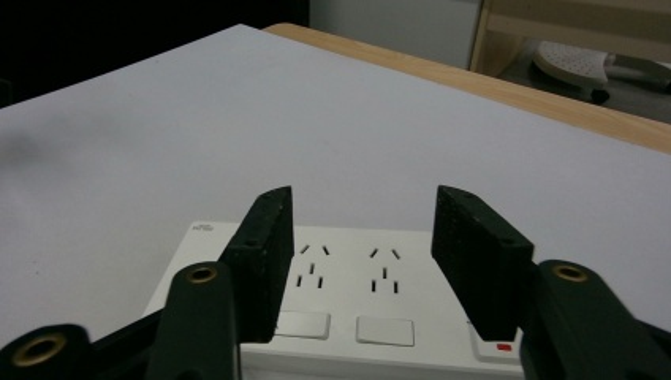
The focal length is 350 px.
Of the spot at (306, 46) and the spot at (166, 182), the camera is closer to the spot at (166, 182).
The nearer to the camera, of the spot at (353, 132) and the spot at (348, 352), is the spot at (348, 352).
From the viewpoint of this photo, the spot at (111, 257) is twenty-five centimetres away.
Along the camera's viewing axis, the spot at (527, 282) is seven centimetres out.
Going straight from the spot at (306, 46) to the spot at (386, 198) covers thirty-five centimetres.
